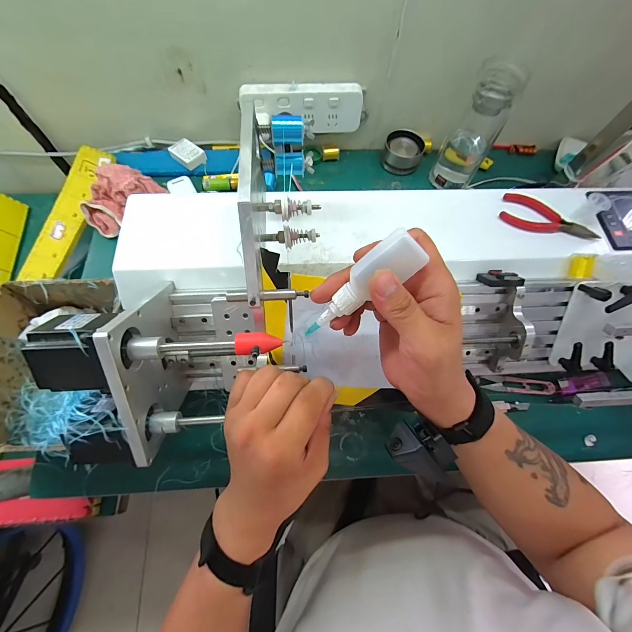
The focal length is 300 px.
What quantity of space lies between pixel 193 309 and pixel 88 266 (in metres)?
0.301

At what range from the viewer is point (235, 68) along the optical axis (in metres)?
0.490

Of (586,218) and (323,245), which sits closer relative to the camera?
(323,245)

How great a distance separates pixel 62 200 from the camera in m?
0.552

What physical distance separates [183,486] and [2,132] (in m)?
0.708

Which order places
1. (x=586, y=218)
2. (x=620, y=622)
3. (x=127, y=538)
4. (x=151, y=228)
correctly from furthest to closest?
1. (x=127, y=538)
2. (x=586, y=218)
3. (x=151, y=228)
4. (x=620, y=622)

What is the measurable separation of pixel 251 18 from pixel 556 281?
1.862ft

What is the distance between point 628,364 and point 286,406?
46.4cm

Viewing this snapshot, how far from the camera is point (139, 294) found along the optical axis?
1.160 feet

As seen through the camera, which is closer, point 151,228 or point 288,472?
point 288,472

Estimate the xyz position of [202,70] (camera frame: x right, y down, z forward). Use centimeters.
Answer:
(-18.5, -39.9, 48.9)

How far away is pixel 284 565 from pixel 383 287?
50.4 cm

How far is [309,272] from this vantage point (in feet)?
1.183

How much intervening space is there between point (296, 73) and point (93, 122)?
1.281 feet

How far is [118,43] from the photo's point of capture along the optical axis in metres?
0.460

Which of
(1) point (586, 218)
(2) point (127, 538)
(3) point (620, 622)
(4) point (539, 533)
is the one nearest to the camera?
(3) point (620, 622)

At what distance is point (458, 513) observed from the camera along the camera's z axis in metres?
0.490

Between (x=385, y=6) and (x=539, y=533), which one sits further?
(x=385, y=6)

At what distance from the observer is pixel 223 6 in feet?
1.425

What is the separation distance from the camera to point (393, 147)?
580 millimetres

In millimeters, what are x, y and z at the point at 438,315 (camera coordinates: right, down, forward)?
(89, 0, 220)

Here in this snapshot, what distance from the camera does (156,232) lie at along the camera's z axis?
0.360 metres

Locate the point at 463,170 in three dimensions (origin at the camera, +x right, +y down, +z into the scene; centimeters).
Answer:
(27.9, -27.4, 56.7)
